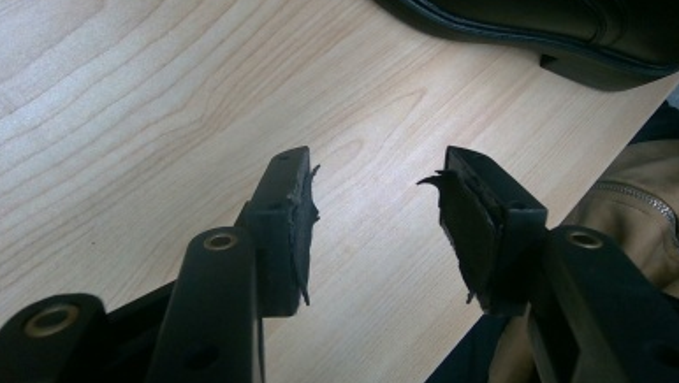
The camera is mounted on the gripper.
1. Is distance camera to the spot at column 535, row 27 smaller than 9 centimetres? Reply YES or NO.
NO
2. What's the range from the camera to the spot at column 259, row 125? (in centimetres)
18.6 centimetres, roughly.
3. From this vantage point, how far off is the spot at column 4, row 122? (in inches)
About 6.1 inches.
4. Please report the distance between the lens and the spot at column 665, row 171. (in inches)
Around 11.0 inches.
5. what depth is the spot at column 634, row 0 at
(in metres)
It's roughly 0.170 metres from the lens.
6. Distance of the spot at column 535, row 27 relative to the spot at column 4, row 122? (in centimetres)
Best guess: 25.1 centimetres.
